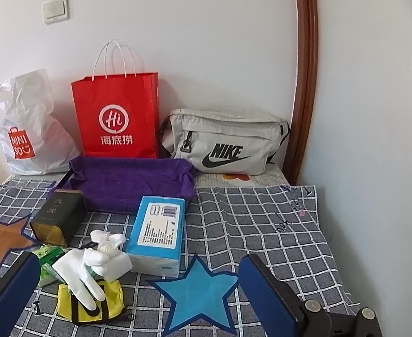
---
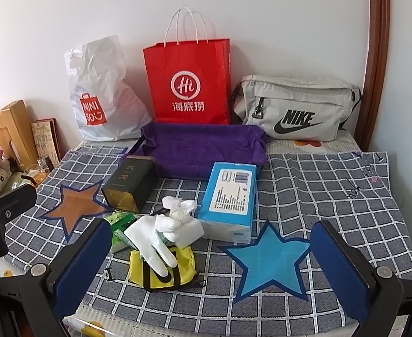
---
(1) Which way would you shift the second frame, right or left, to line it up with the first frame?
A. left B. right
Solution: A. left
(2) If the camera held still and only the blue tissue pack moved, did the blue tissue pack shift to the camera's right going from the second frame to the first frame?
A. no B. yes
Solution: A. no
